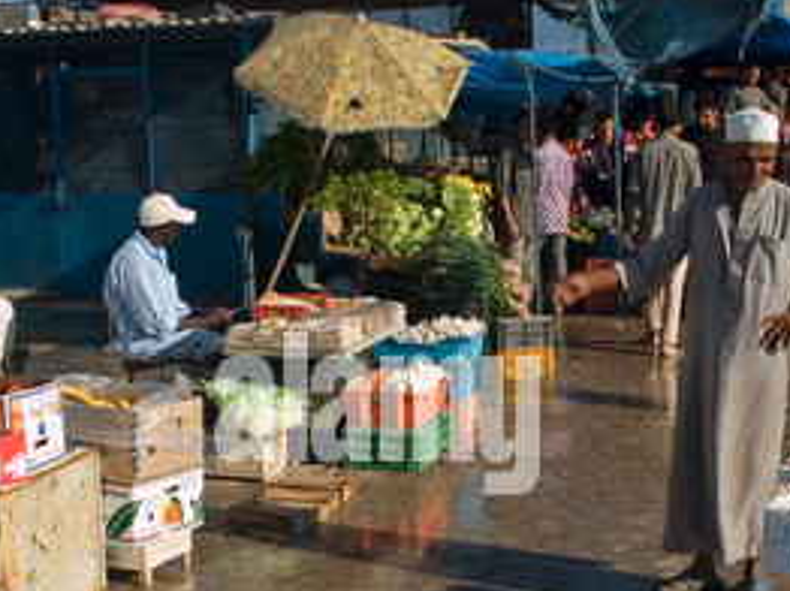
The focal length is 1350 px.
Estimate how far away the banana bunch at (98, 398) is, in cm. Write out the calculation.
Opposite edges: (60, 390), (130, 407)
Real span ≈ 36.7 cm
Apparent span = sqrt((130 - 60)^2 + (407 - 390)^2) = 72 px
Depth = focal length * real span / apparent span = 1350 * 36.7 / 72 = 688.1 cm
